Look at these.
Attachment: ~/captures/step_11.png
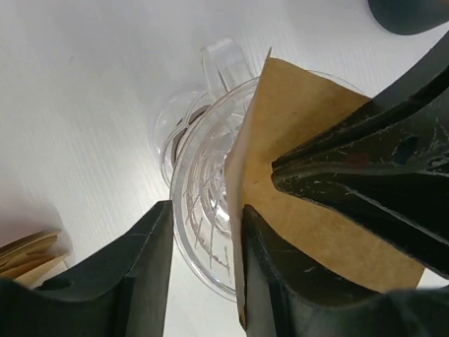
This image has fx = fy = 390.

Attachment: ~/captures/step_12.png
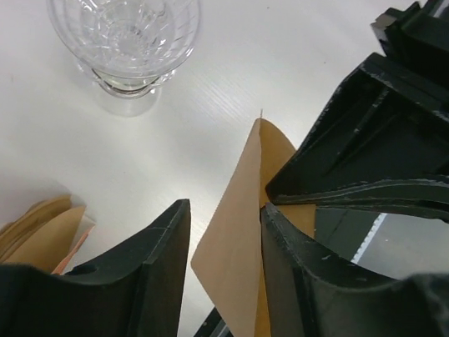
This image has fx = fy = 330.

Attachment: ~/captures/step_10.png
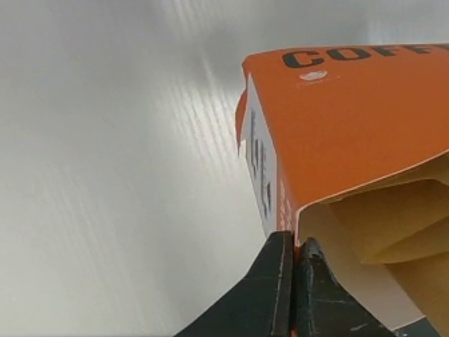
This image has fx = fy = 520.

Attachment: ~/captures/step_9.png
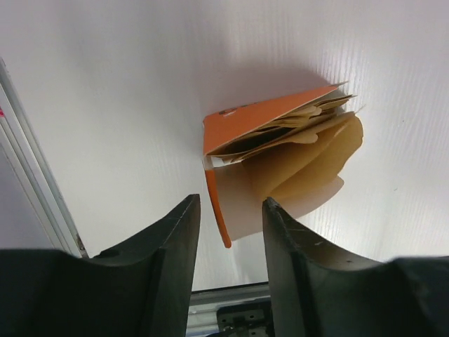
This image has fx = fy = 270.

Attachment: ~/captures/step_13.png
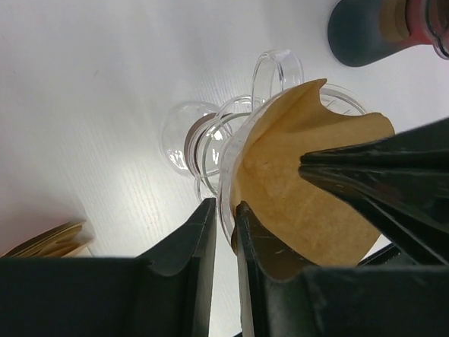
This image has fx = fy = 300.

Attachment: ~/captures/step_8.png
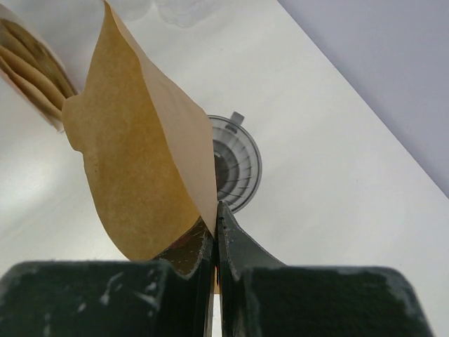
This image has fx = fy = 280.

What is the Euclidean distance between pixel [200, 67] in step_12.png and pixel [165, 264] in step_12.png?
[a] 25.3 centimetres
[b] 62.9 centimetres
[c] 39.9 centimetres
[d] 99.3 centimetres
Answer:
[c]
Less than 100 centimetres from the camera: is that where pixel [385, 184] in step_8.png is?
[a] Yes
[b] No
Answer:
[a]
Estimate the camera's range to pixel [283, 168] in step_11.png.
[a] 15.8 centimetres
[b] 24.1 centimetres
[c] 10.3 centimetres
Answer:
[a]
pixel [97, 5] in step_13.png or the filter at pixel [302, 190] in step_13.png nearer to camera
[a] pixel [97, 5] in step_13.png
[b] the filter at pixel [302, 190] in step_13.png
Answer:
[b]
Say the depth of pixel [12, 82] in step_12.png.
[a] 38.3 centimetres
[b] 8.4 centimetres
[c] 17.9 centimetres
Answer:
[a]
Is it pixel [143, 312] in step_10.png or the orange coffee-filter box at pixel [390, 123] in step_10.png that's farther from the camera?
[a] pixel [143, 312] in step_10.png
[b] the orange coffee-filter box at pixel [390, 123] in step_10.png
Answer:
[a]
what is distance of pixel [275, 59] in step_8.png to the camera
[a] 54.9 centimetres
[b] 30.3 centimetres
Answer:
[a]
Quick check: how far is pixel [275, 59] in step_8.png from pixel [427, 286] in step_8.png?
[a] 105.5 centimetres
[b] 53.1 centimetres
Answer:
[b]
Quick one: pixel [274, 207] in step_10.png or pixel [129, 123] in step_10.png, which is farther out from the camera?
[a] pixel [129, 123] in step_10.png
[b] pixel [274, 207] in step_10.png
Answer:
[a]
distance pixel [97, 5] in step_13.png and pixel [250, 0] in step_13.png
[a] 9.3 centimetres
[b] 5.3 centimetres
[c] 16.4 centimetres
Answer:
[c]
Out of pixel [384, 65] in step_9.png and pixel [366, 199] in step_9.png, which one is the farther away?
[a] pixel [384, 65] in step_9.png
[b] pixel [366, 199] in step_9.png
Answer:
[b]
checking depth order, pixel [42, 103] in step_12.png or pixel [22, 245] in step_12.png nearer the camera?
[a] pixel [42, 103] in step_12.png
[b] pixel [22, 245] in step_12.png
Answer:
[b]
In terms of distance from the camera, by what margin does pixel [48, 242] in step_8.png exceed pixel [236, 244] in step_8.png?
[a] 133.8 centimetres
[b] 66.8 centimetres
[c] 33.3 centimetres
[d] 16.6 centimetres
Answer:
[c]
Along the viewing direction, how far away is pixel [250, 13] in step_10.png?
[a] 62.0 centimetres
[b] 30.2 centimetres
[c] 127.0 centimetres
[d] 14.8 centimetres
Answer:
[b]
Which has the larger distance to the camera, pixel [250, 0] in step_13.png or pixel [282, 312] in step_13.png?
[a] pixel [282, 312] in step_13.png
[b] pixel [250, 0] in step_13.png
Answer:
[b]
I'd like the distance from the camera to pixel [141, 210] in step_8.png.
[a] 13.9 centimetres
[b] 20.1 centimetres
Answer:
[a]
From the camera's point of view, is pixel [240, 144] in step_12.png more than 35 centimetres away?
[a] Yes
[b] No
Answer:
[a]
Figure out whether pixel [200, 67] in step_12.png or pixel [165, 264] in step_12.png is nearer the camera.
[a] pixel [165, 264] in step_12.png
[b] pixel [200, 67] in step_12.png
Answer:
[a]
